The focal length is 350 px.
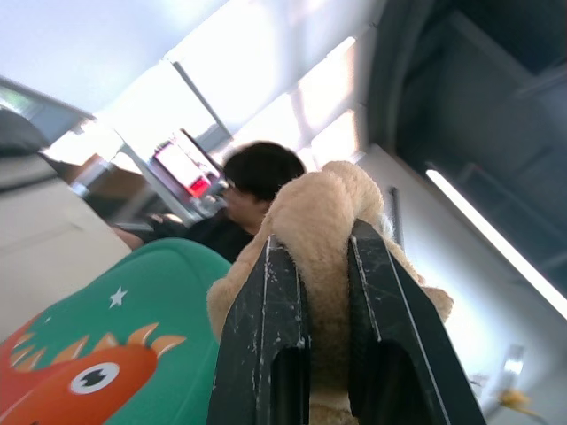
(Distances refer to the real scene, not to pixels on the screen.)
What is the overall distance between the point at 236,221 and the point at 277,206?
89.0 cm

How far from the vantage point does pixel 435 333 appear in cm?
6.0

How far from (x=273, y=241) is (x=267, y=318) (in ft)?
0.065

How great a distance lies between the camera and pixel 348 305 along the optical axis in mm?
71

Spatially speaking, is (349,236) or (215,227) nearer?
(349,236)

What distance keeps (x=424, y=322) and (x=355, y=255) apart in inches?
0.70

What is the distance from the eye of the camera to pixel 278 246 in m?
0.076

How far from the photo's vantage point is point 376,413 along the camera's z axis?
63 mm

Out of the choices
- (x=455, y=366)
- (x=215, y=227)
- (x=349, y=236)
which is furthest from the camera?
(x=215, y=227)

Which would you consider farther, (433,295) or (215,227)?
(215,227)

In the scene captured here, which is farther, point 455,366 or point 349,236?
point 349,236

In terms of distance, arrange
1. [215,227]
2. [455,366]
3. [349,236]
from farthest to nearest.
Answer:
[215,227]
[349,236]
[455,366]

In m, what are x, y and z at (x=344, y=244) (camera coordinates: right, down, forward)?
(0.013, 0.007, 0.076)

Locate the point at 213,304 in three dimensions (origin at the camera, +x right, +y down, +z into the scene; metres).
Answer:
(-0.020, 0.026, 0.099)

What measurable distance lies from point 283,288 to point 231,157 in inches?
36.02

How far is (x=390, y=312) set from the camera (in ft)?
0.202

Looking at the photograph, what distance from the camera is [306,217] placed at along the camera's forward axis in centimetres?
7.9

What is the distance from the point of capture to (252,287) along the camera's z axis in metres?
0.067

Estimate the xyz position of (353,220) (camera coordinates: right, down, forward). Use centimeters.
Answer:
(1.7, 0.2, 8.5)

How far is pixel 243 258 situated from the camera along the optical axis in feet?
0.318

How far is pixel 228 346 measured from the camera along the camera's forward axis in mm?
61
